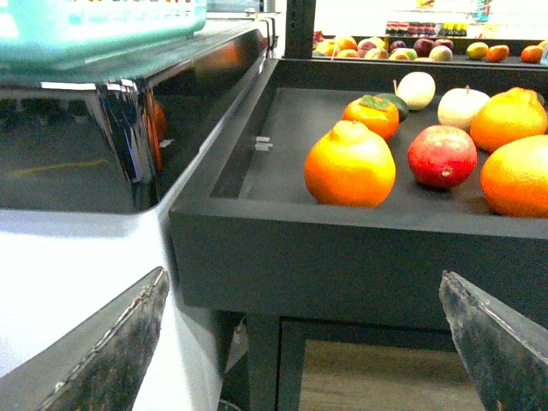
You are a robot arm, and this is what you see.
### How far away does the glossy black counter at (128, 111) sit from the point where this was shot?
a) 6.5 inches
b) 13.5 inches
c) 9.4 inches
a

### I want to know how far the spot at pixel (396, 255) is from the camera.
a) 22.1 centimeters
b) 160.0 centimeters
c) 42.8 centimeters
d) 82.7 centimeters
a

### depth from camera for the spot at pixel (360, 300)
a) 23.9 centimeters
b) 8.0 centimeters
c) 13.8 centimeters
a

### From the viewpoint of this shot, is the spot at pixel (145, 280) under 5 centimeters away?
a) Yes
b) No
b

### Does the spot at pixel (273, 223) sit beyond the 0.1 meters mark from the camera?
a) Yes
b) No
a

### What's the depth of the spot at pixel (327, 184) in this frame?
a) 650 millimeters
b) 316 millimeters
b

